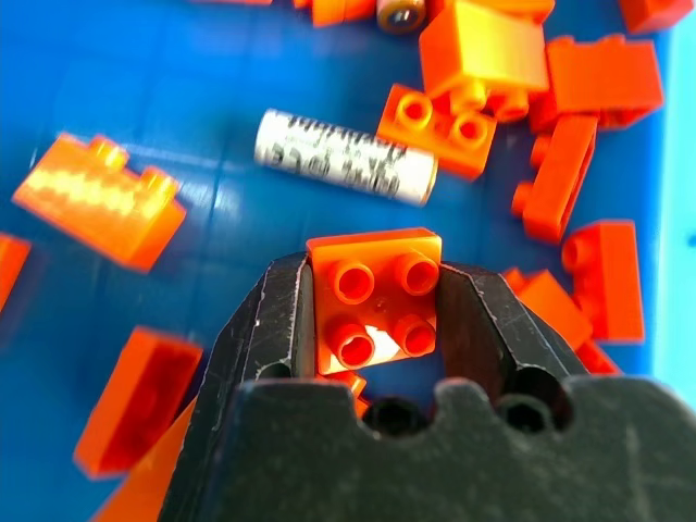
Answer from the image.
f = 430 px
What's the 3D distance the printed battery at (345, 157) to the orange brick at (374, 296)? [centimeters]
About 3.5 cm.
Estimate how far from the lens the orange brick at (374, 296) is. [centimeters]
About 10.5 cm.
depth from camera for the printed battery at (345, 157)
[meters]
About 0.106 m.
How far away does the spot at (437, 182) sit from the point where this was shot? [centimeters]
About 12.1 cm.
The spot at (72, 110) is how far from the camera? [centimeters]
About 11.2 cm.
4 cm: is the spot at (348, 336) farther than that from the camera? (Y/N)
Y.
